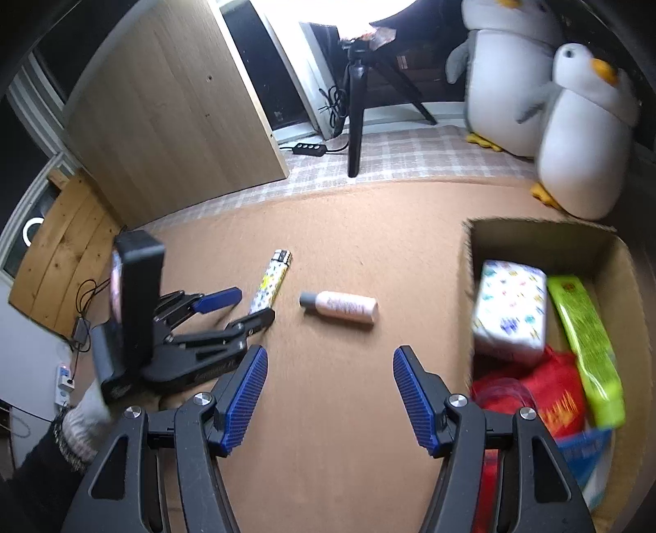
(1) Say which is more distant from the camera: the spot at (485, 184) or the spot at (164, 215).
A) the spot at (164, 215) B) the spot at (485, 184)
Solution: A
(2) Is the spot at (374, 493) more distant from the camera than 13 inches?
A) No B) Yes
Solution: A
(3) How far off is the spot at (222, 191) from whoever took this picture?
A) 8.8 inches B) 16.4 inches
Solution: B
(4) Which has the larger depth value, the spot at (358, 95) or the spot at (382, 465)?
A) the spot at (358, 95) B) the spot at (382, 465)
Solution: A
(5) What's the distance to the spot at (201, 165) from the camera position?
A) 14.8 inches B) 27.3 inches
Solution: A
